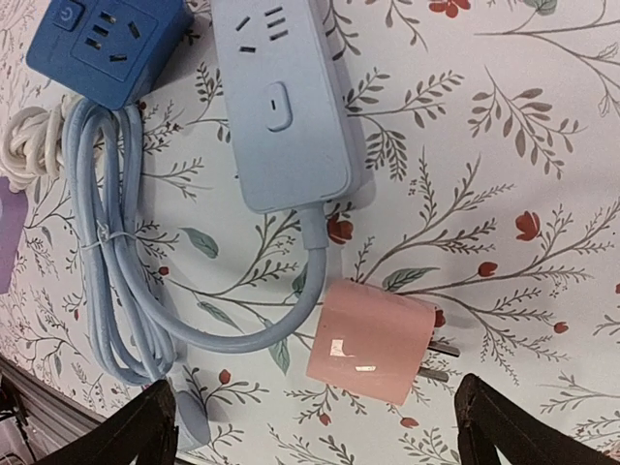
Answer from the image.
**If a robot wrongly reported which side of the plug at (297, 160) the blue cube socket at (107, 48) is on, what did it report, right or left?**
right

**Which direction should the blue cube socket at (107, 48) be nudged, right or left, to bring it sideways toward the plug at (297, 160) in the picture?**
right

**With y measured upward from the image's bottom edge, which of the blue cube socket at (107, 48) or the plug at (297, 160) comes first when sorting by y ascending?**
the plug

